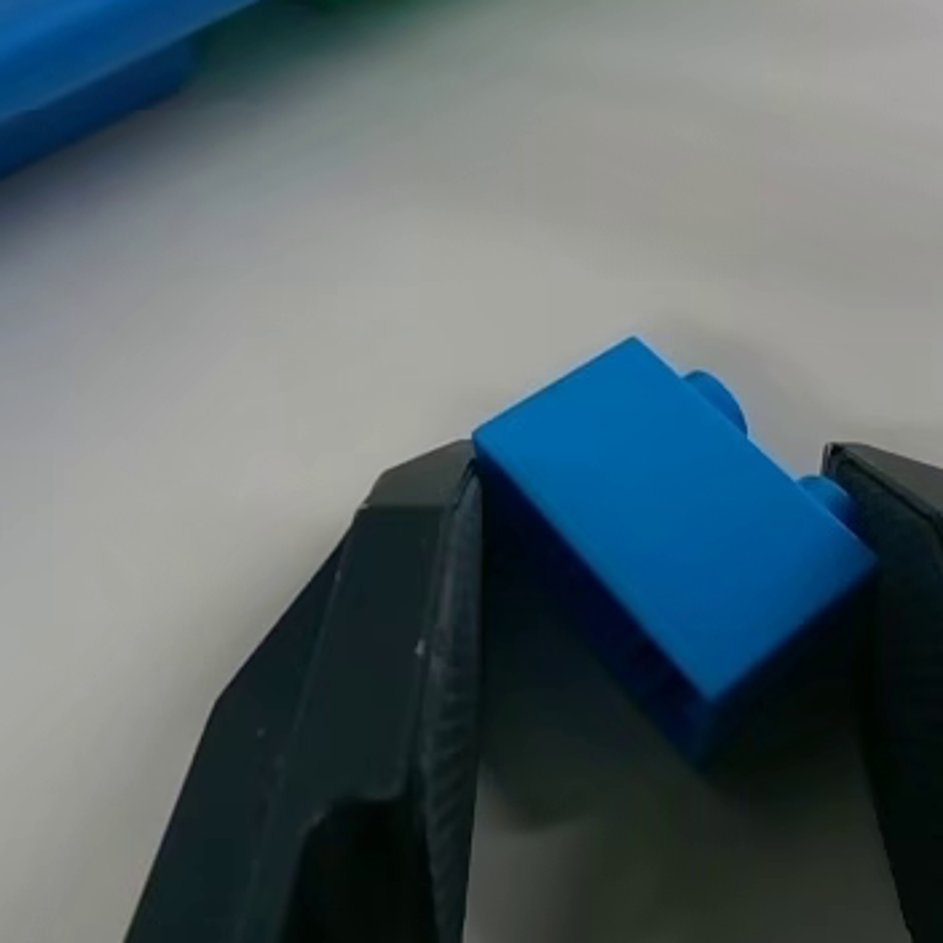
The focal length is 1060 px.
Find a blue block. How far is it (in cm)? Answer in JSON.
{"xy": [692, 558], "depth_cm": 8.7}
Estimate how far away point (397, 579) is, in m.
0.077
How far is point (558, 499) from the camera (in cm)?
9.0
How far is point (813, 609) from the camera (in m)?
0.084
